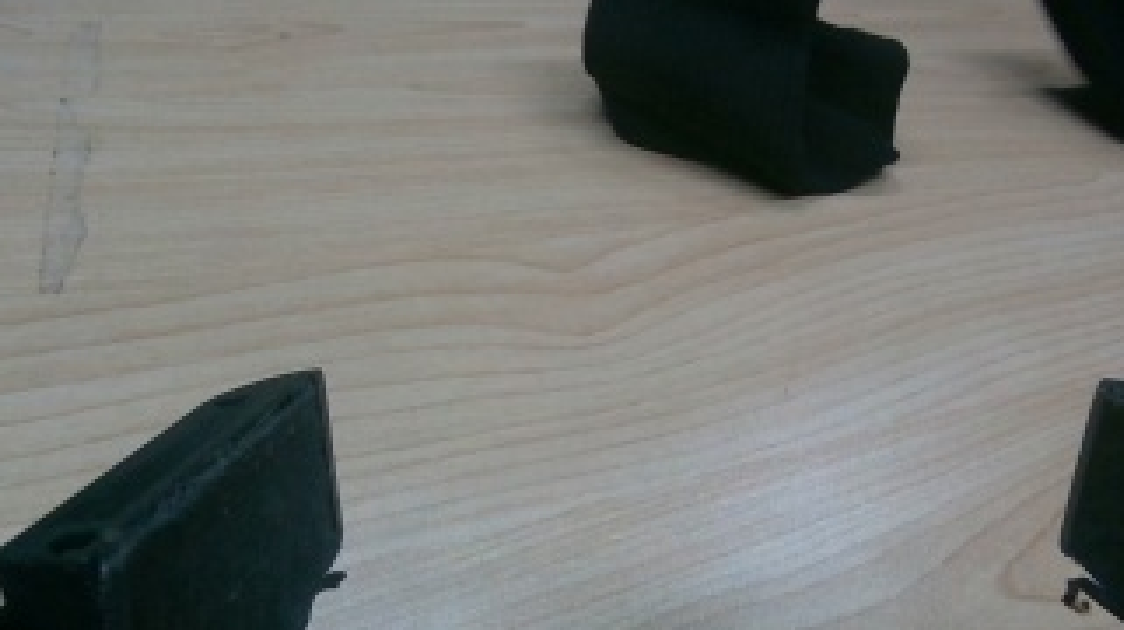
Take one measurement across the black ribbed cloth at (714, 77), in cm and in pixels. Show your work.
Physical size: about 10.3 cm
Opposite edges: (597, 77), (901, 77)
Size in the image = 901 - 597 = 304 px
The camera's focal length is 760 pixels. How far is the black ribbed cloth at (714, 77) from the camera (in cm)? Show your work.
Depth = focal length * physical size / size in the image = 760 * 10.3 / 304 = 25.8 cm
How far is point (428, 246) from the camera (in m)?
0.205
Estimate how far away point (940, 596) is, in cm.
15.0
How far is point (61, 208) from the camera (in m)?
0.196
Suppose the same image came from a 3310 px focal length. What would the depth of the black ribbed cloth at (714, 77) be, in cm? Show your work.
Depth = focal length * physical size / size in the image = 3310 * 10.3 / 304 = 112.1 cm
